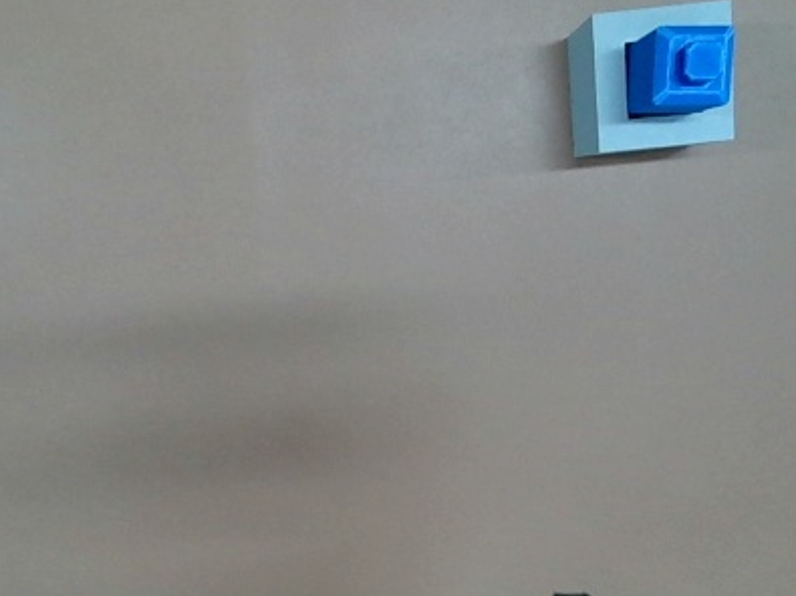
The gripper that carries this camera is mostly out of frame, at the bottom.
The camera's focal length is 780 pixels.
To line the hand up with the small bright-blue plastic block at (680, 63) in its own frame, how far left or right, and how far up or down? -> Shift 18.7 cm right and 16.9 cm up.
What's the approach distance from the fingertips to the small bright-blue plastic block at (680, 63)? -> 32.8 cm forward.
